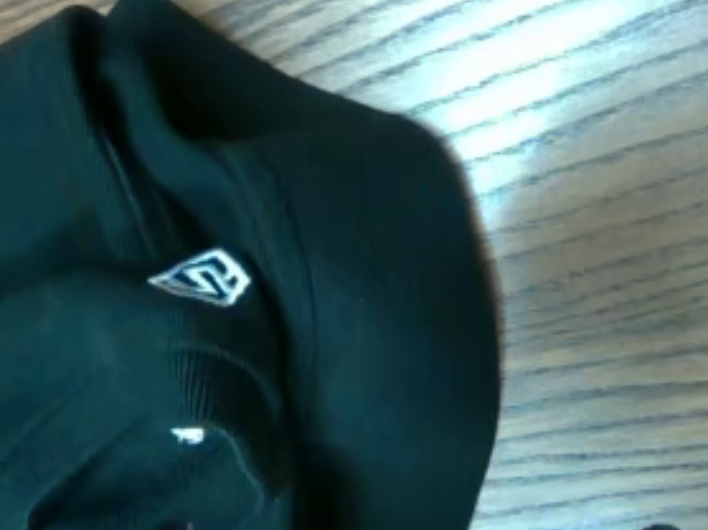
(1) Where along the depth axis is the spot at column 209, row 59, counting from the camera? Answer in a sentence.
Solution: The depth is 22.6 centimetres.
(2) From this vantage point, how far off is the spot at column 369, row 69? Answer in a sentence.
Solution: That's 22.0 centimetres.
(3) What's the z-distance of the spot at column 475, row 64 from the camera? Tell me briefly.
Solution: Roughly 21.2 centimetres from the viewpoint.
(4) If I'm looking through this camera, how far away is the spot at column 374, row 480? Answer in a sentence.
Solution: The depth is 22.8 centimetres.
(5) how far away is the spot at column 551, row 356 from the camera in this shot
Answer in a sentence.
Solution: It's about 22.1 centimetres away.
